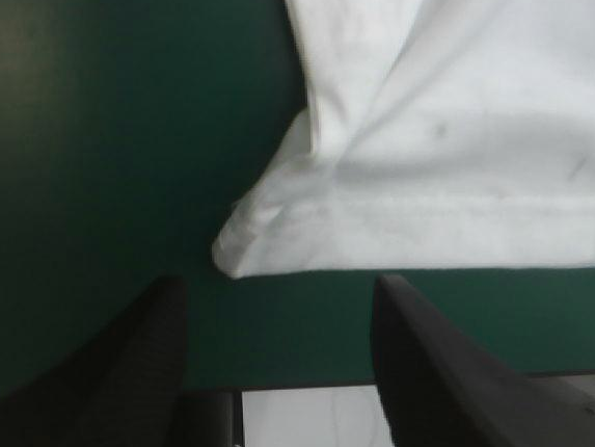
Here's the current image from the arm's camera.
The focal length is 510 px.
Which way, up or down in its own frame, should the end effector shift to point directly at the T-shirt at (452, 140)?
Up
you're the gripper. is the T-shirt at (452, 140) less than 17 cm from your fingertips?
Yes
